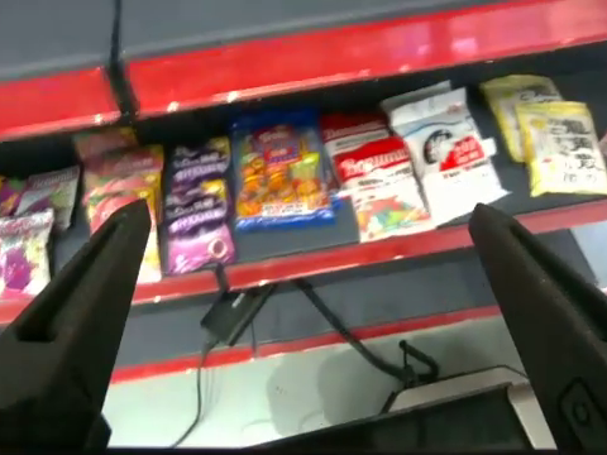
proximity winner the surface at x=500, y=277 vs the lower-shelf packets near x=282, y=171	the surface at x=500, y=277
depth to the surface at x=295, y=300	40.2 inches
the surface at x=380, y=382 distance from viewpoint	40.6 inches
range the surface at x=86, y=28 to the lower-shelf packets near x=282, y=171	15.4 inches
the surface at x=247, y=236 z distance from camera	25.9 inches
the surface at x=425, y=114 z-depth	27.9 inches
more distant of the surface at x=484, y=239 / the surface at x=86, y=28	the surface at x=86, y=28
